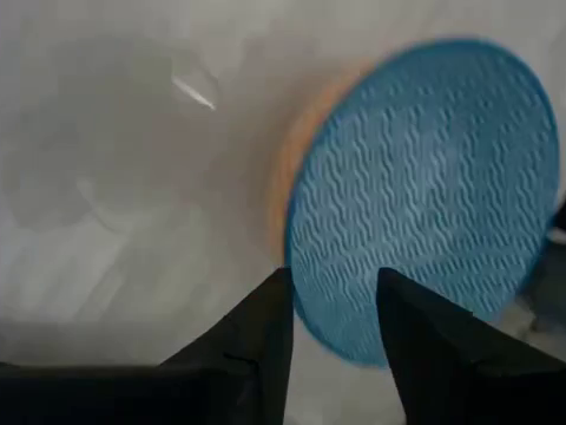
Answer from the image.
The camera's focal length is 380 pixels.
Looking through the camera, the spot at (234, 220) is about 171 millimetres away.
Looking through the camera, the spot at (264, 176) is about 169 millimetres away.
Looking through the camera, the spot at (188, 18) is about 139 millimetres away.
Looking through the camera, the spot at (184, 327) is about 180 millimetres away.
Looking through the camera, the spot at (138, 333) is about 172 millimetres away.
